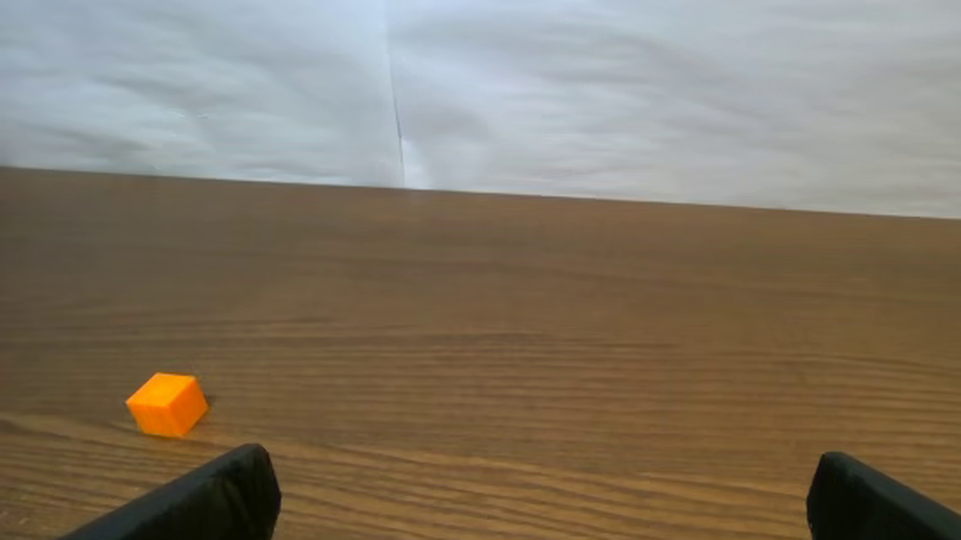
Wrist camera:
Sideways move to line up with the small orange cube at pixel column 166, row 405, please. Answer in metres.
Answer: Left 0.220 metres
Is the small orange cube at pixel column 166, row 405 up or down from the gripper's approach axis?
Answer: Down
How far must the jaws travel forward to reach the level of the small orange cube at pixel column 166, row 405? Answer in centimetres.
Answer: 17.8 centimetres
